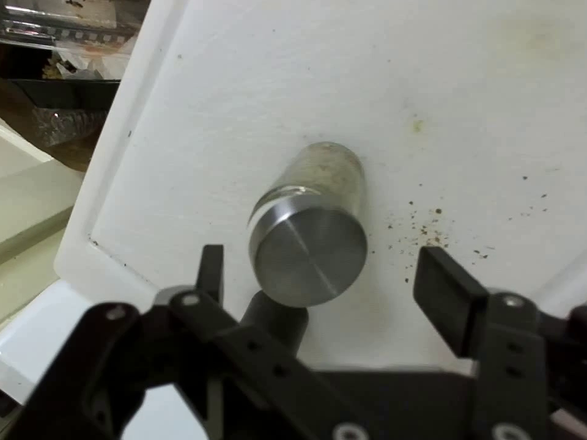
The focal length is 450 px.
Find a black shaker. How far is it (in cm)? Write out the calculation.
Pixel: (276, 318)
Edge pixels: (248, 306), (303, 334)
Apparent span = √((303 − 248)² + (334 − 306)²) = 62 px
True span ≈ 3.8 cm
Depth = focal length × true span / apparent span = 450 × 3.8 / 62 = 27.6 cm
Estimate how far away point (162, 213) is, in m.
0.305
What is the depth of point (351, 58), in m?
0.227
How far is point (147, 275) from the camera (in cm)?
33.2
